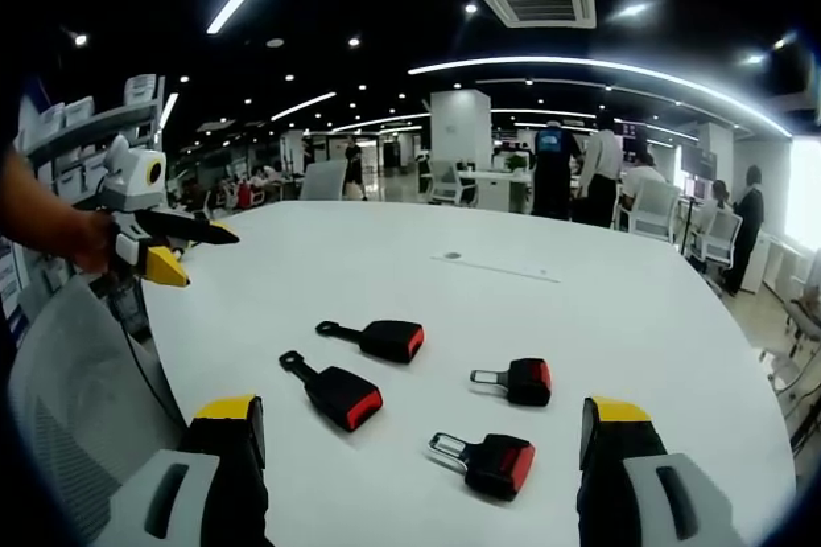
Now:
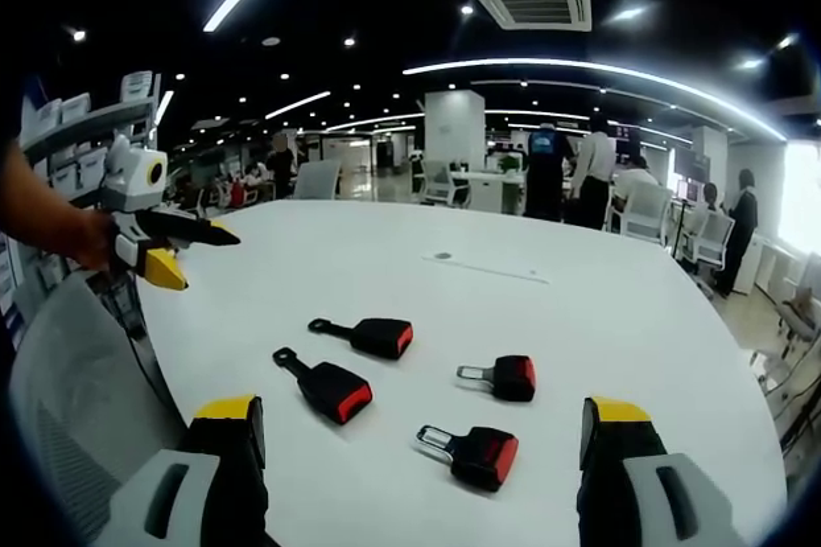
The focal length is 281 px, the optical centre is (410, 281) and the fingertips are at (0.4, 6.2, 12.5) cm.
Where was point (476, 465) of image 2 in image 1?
[492, 474]
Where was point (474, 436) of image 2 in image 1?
[489, 444]
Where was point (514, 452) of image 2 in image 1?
[530, 460]
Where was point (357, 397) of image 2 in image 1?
[366, 403]
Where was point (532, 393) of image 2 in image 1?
[548, 397]
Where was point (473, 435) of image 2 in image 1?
[488, 442]
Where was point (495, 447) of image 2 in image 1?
[511, 455]
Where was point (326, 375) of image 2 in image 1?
[335, 381]
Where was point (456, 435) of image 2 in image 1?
[470, 442]
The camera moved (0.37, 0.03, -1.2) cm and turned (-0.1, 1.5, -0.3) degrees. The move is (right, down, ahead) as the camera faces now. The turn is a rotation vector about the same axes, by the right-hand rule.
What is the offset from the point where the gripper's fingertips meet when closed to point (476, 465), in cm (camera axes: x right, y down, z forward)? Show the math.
Match in image 1: (492, 474)
Lens distortion: too large to triangulate
Depth: about 18.0 cm
Right of the camera: about 5.2 cm
Down from the camera: about 14.4 cm
Offset = (right, down, depth) - fingertips = (5.2, 14.4, 18.0) - (0.4, 6.2, 12.5) = (4.8, 8.2, 5.5) cm
Between the fingers? no
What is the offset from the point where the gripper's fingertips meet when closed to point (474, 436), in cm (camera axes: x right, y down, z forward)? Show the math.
Match in image 1: (489, 444)
Lens distortion: too large to triangulate
Depth: about 20.9 cm
Right of the camera: about 5.5 cm
Down from the camera: about 13.3 cm
Offset = (right, down, depth) - fingertips = (5.5, 13.3, 20.9) - (0.4, 6.2, 12.5) = (5.1, 7.1, 8.4) cm
Between the fingers? no
